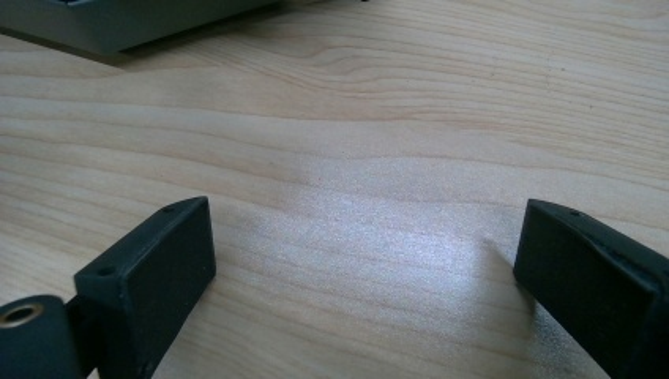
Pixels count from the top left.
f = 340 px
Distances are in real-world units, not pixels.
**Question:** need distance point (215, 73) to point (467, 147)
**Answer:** about 0.077 metres

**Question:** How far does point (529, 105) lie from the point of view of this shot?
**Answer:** about 0.101 metres

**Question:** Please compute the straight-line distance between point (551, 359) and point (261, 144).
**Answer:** about 0.084 metres

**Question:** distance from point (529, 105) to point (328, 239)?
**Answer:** about 0.072 metres

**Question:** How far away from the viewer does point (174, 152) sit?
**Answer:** about 0.091 metres

